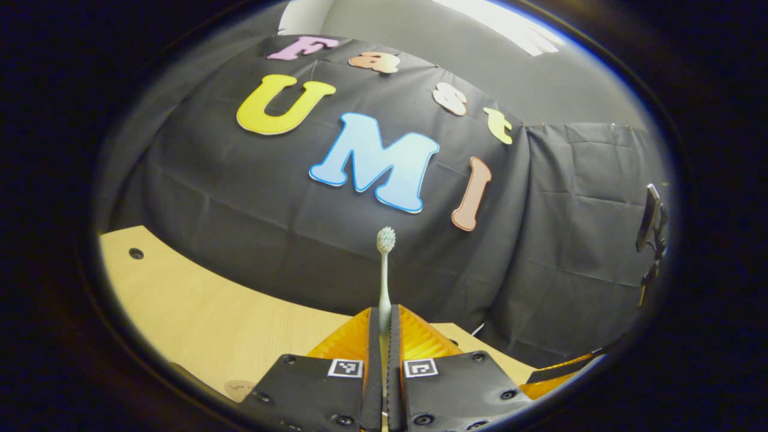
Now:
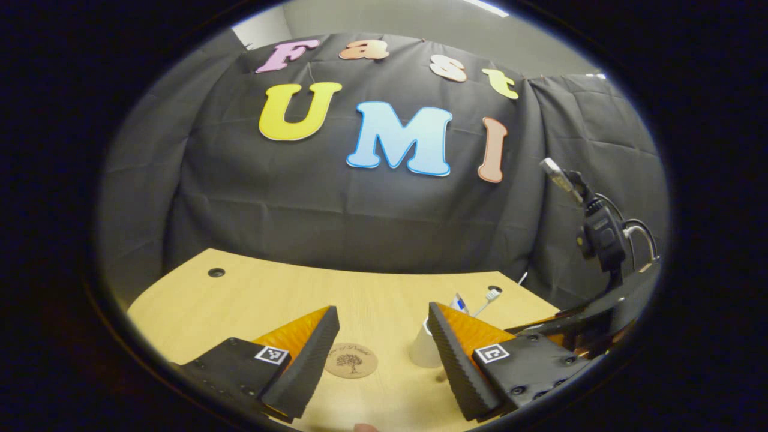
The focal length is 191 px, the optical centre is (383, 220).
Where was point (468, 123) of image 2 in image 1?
[454, 160]
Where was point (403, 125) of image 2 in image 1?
[383, 146]
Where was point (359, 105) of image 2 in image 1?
[344, 115]
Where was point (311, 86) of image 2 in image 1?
[305, 83]
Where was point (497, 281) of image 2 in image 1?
[451, 332]
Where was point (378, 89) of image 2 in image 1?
[371, 103]
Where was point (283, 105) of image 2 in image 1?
[270, 95]
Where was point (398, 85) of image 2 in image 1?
[393, 104]
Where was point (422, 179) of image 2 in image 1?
[388, 211]
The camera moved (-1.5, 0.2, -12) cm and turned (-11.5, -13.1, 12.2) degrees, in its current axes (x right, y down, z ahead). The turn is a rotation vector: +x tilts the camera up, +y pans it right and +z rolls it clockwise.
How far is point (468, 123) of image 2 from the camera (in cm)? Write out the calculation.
Match in image 1: (454, 160)
Lens distortion: too large to triangulate
Depth ≈ 72.6 cm
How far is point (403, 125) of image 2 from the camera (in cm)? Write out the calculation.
Match in image 1: (383, 146)
Lens distortion: too large to triangulate
Depth ≈ 70.7 cm
